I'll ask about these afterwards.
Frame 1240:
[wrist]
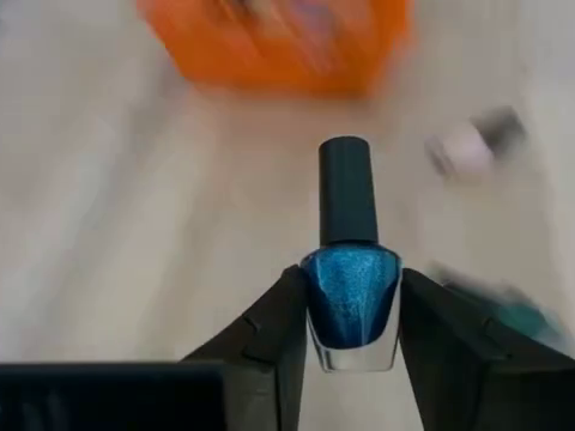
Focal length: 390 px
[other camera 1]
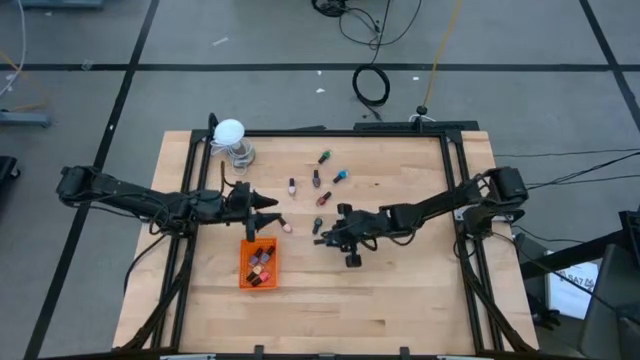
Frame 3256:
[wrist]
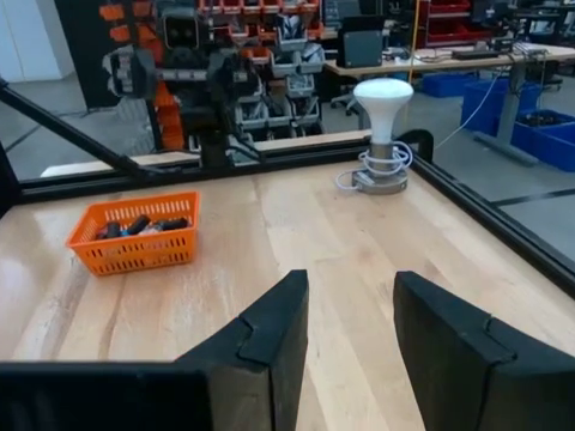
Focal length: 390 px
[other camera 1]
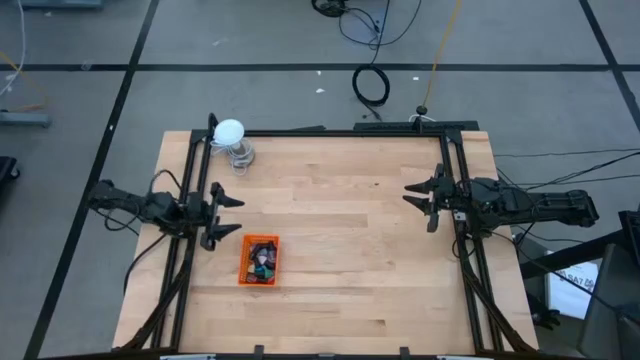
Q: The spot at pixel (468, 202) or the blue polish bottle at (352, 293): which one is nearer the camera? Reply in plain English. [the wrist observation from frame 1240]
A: Closer: the blue polish bottle at (352, 293)
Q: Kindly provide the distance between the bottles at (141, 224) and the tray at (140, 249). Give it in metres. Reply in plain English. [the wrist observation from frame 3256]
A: 0.053 meters or so.
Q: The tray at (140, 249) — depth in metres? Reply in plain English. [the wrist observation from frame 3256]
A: Estimated at 0.484 meters.
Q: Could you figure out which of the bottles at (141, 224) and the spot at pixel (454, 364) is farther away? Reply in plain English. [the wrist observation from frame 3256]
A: Looks like the bottles at (141, 224).
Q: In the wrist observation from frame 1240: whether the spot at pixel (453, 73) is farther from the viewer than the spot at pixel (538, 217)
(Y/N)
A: Y
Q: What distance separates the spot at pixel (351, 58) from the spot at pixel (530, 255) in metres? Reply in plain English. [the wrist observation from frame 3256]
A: About 1.945 meters, straight-line.
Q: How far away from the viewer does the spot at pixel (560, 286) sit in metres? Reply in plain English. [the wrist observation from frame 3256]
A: 0.411 meters, roughly.
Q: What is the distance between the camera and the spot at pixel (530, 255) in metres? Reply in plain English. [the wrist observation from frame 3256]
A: It's 0.457 meters away.
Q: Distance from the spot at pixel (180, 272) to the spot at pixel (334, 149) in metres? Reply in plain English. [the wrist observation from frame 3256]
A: Straight line: 0.440 meters.
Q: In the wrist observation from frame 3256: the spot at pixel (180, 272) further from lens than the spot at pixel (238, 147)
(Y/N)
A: N
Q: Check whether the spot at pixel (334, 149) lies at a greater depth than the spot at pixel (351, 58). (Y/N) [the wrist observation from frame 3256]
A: N
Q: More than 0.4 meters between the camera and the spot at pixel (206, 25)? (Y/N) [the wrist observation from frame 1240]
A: N
